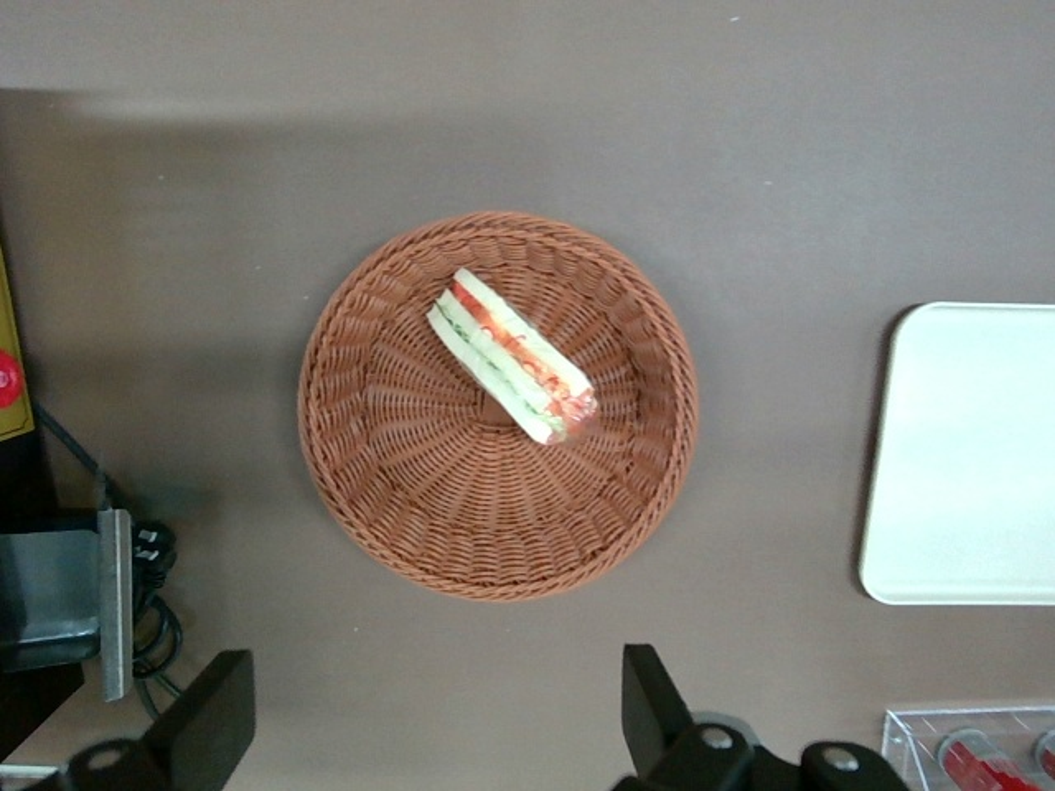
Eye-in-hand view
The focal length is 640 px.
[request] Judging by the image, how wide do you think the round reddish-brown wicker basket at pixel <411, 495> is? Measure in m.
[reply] Maybe 0.294 meters.
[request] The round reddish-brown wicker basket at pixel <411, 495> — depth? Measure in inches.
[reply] Approximately 20.7 inches.
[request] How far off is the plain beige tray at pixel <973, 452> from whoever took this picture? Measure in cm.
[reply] Depth: 54.4 centimeters.
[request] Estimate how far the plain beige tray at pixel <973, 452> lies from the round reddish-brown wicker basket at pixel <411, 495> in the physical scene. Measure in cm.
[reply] My estimate is 47.9 centimeters.
